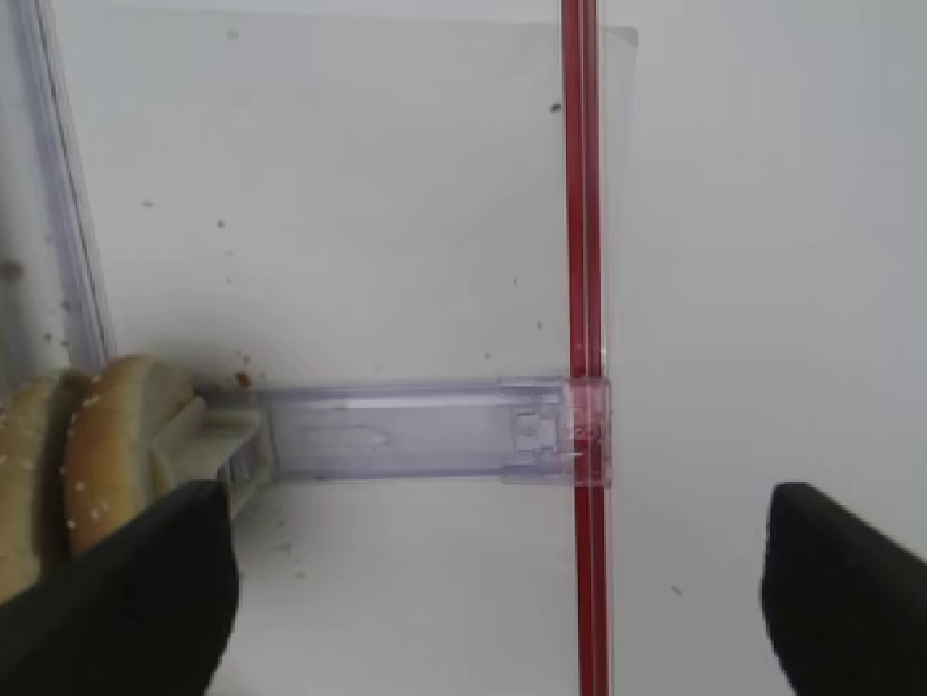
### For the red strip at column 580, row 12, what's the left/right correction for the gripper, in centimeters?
right 2.4 cm

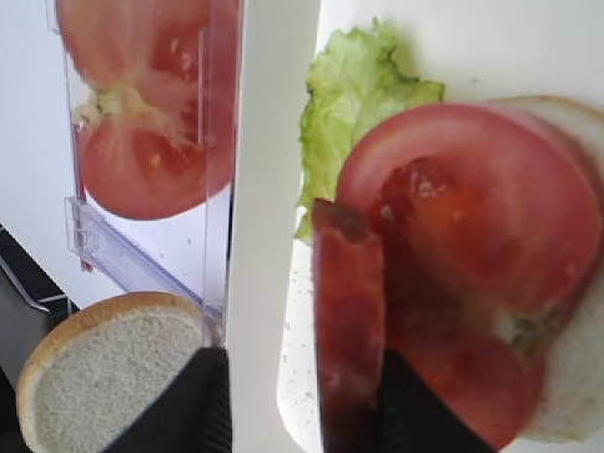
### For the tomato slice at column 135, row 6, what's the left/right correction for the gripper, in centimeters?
left 5.1 cm

